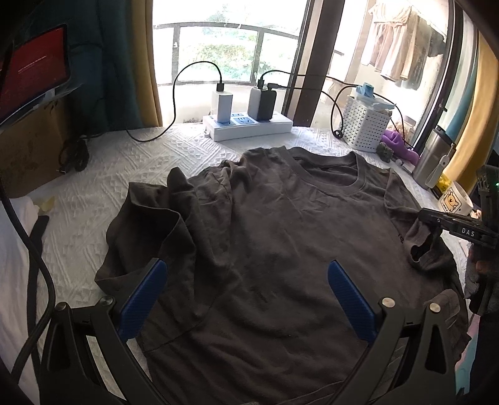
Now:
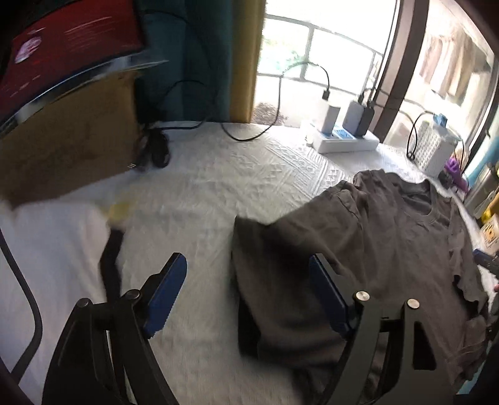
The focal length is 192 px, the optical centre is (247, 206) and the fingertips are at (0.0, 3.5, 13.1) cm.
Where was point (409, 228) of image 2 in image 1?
[313, 199]
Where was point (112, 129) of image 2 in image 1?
[45, 145]
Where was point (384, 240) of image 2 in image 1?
[264, 211]
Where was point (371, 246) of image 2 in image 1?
[241, 216]
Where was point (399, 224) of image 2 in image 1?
[296, 195]
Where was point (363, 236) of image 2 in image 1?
[231, 207]
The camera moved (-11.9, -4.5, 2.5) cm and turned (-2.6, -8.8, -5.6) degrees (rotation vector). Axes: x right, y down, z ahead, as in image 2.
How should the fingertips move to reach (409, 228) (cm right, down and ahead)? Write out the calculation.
In image 1: (313, 199)
Lens distortion: too large to triangulate
Depth ~ 21.1 cm
Right of the camera ~ 24.4 cm
Down from the camera ~ 3.4 cm
From the fingertips = (right, down, depth) - fingertips = (24.4, 3.4, 21.1) - (0.0, 3.5, 13.1) = (24.4, -0.1, 8.0) cm
Between the fingers? no
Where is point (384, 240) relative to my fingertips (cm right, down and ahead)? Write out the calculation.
In image 1: (264, 211)
Lens distortion: too large to triangulate
Depth ~ 19.3 cm
Right of the camera ~ 17.1 cm
Down from the camera ~ 4.3 cm
From the fingertips = (right, down, depth) - fingertips = (17.1, 4.3, 19.3) - (0.0, 3.5, 13.1) = (17.1, 0.8, 6.2) cm
Between the fingers? no
